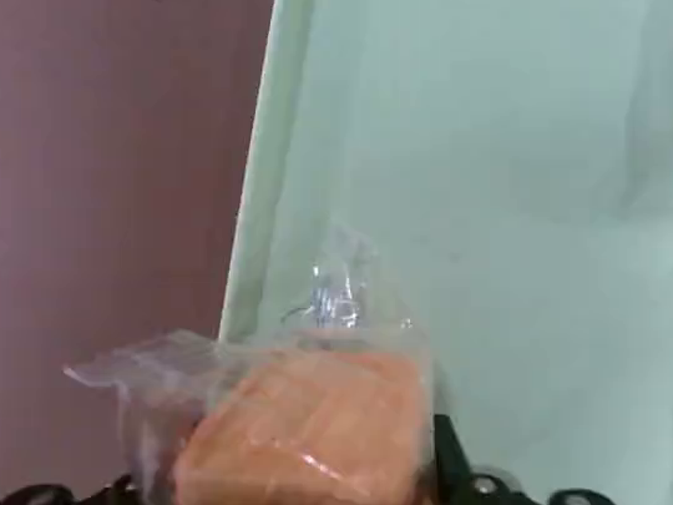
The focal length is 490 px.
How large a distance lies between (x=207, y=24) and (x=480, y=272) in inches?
4.63

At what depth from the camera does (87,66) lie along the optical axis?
16.2 centimetres

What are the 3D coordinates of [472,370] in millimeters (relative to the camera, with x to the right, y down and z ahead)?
(46, 40, 161)

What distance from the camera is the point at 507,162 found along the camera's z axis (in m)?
0.152

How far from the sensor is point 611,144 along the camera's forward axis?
0.148 metres

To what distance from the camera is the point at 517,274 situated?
15.6cm

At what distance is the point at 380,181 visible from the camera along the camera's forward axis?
15.6 centimetres

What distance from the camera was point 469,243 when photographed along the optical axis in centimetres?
15.6

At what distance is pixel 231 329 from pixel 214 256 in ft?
0.085

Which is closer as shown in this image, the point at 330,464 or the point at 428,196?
the point at 330,464

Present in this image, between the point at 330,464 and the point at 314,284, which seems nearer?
the point at 330,464

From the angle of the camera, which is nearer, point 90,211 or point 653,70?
point 653,70

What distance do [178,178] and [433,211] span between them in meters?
0.085

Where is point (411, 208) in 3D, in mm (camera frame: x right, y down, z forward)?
(24, -14, 156)

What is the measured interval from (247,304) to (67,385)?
0.077m

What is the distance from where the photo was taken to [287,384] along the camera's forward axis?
4.64 inches

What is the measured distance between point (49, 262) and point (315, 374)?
11.1 centimetres

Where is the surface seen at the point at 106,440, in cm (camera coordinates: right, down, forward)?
(-8.5, 7.0, 17.8)

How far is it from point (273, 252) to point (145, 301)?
5.0 cm

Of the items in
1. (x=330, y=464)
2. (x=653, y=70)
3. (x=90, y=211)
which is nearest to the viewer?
(x=330, y=464)

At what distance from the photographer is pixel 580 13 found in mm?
145

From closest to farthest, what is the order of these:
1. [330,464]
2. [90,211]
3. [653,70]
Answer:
[330,464], [653,70], [90,211]

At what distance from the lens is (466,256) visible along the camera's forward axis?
0.513 feet
